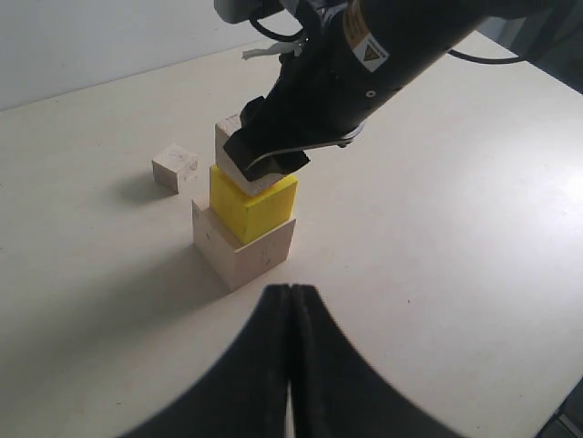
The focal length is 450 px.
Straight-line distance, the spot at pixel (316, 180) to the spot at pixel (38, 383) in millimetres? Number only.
387
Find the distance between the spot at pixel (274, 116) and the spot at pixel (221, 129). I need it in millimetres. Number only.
69
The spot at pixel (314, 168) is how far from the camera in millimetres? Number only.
632
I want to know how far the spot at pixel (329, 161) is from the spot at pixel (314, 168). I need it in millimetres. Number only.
27
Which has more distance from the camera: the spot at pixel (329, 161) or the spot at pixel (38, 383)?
spot at pixel (329, 161)
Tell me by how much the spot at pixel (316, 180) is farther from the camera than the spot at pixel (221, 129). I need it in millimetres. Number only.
243
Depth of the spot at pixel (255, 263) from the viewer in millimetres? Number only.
478
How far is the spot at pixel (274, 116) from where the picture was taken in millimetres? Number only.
323
